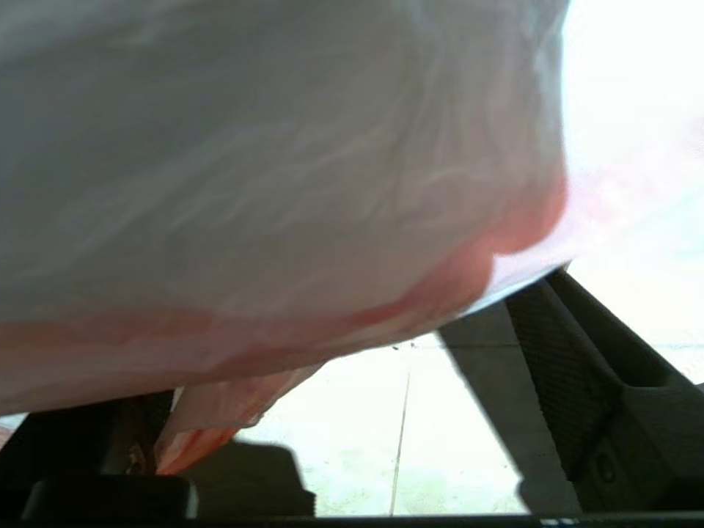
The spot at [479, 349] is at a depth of 42.4 cm.
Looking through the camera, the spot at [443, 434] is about 46.3 cm away.
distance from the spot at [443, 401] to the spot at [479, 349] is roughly 6.3 cm
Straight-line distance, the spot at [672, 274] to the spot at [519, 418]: 17.9 cm.
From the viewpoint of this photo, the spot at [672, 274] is 40.8 cm away.
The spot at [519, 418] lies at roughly 46.2 cm from the camera.
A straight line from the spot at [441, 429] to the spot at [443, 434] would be 0.7 cm long.
